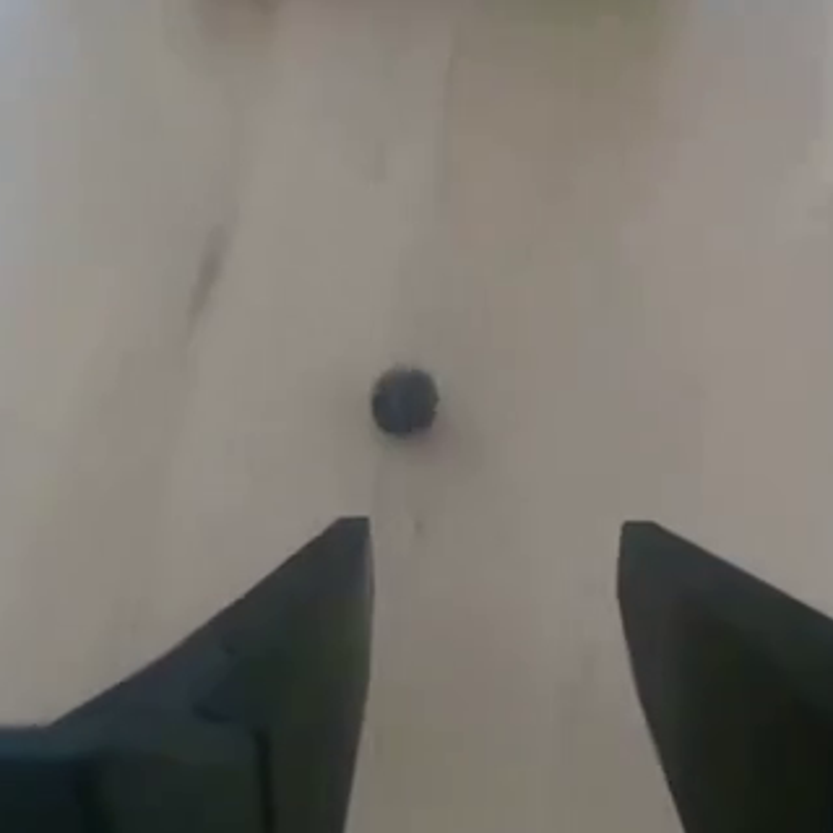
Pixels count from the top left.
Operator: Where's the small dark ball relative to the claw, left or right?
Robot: left
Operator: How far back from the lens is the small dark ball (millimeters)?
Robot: 196
